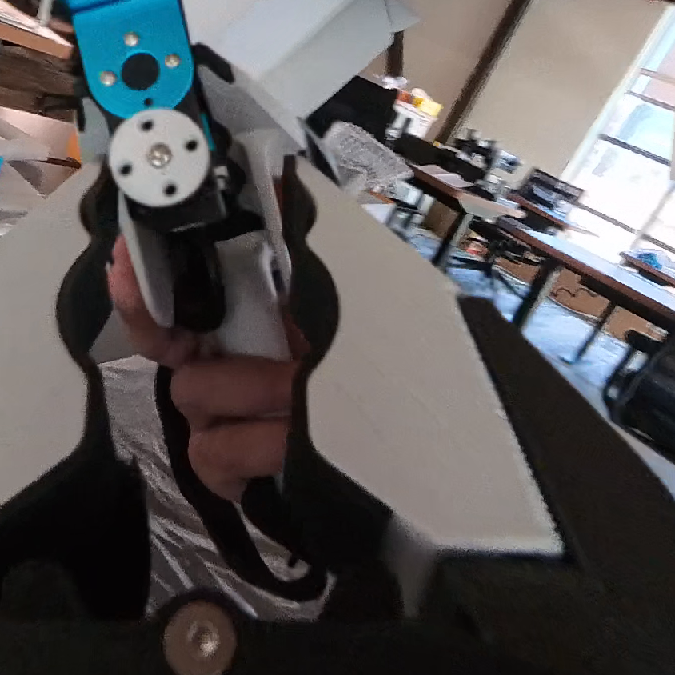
<question>The spot at 559,182 is further than the spot at 94,575 by how much? Report lengths in centimeters. Number only.</question>
<answer>477.3</answer>
<question>The spot at 258,497 is further than the white round horn @ 161,159 by how much? Report lengths in centimeters. Number only.</question>
<answer>11.3</answer>
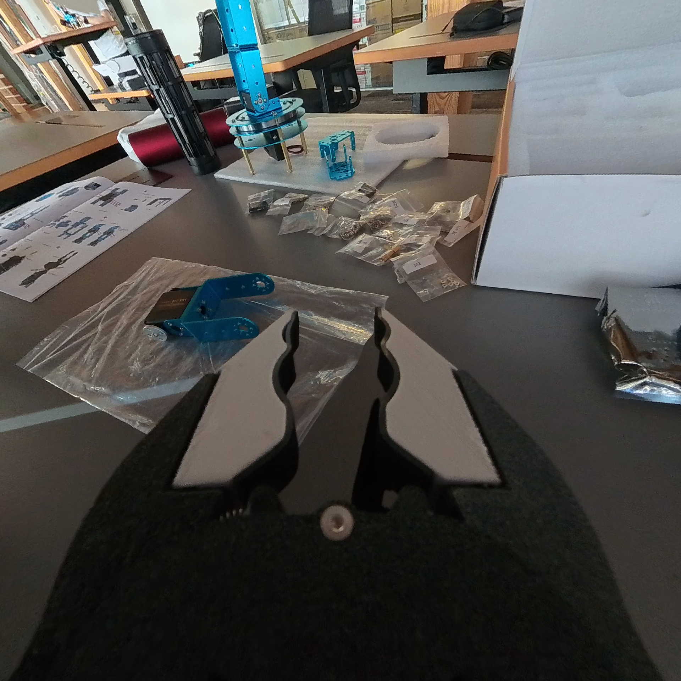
<question>The spot at 634,111 is further than the spot at 513,361 by how much? Report lengths in centimeters. Number only.</question>
<answer>5.2</answer>
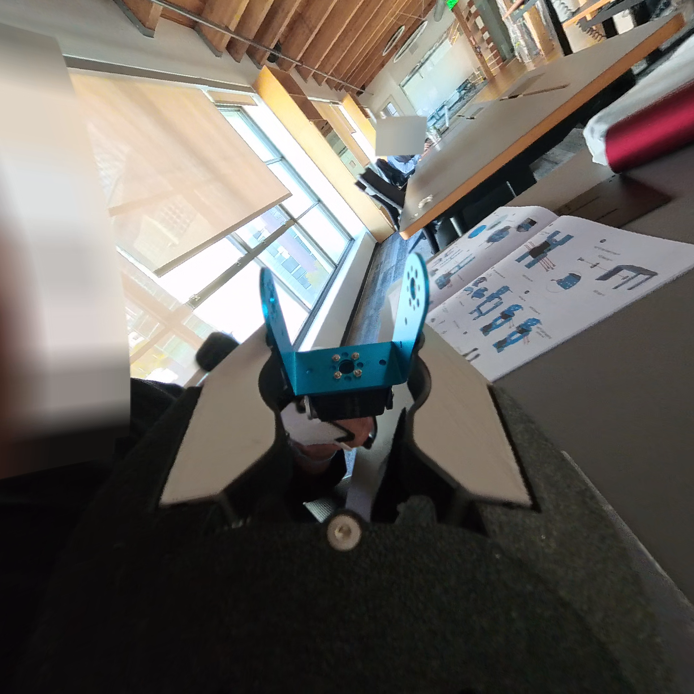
<question>The red cylinder @ 653,146 is further than the servo @ 348,407 by how much? Report lengths in centimeters. Number only.</question>
<answer>19.4</answer>
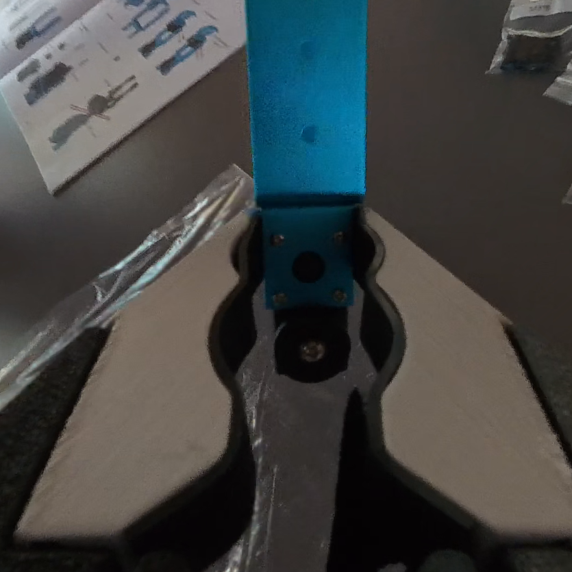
<question>The dark table @ 472,181 is further than the long bracket @ 305,53 by how much? Report lengths in centimeters. Number only.</question>
<answer>11.5</answer>
